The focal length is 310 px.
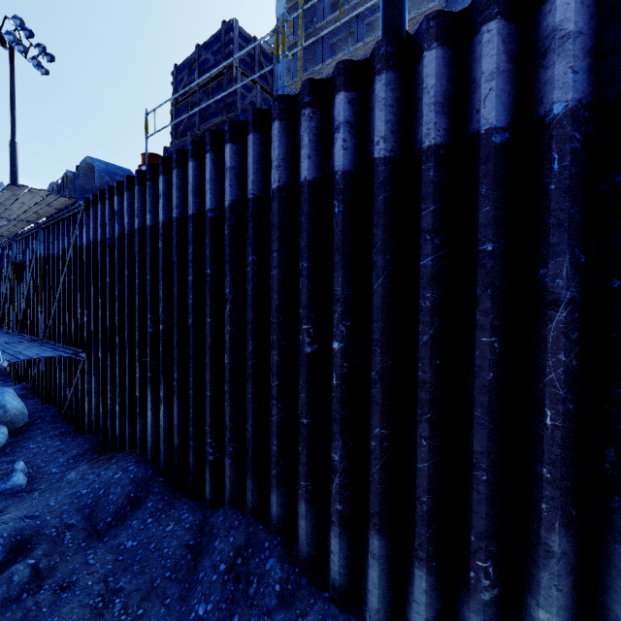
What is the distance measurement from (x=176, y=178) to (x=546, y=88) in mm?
5379

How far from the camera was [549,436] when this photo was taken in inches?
96.6

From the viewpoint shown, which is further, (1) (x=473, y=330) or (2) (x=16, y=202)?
(2) (x=16, y=202)

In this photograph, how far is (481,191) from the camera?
2.71 metres

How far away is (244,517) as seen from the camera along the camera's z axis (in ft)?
14.7

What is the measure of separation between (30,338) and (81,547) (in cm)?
1045

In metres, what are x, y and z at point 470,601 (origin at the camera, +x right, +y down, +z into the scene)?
(1.45, 2.64, 2.82)

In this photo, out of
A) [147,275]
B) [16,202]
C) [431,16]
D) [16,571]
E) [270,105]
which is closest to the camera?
[431,16]

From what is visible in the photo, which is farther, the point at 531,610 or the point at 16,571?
the point at 16,571

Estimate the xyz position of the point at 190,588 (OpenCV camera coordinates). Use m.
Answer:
(-1.54, 3.58, 4.00)

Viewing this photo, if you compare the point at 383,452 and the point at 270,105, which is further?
the point at 270,105

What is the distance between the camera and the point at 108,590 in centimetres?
418

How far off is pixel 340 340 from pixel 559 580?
2.67 m

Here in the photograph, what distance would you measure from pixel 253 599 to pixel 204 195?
579cm

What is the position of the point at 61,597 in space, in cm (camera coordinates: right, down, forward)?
(-329, 379, 411)

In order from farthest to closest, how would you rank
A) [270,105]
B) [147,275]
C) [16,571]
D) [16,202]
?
[16,202], [270,105], [147,275], [16,571]

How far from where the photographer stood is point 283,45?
4.52 metres

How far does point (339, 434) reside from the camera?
3.63 metres

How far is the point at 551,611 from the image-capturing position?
97.0 inches

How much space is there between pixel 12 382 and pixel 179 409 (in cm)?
1329

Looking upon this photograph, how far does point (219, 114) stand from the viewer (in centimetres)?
630

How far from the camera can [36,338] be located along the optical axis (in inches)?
429

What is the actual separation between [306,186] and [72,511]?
6878 mm
